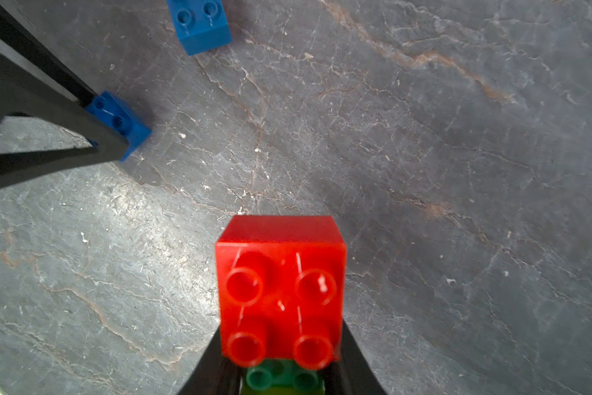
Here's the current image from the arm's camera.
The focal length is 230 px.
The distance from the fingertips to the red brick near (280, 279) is 5 centimetres.
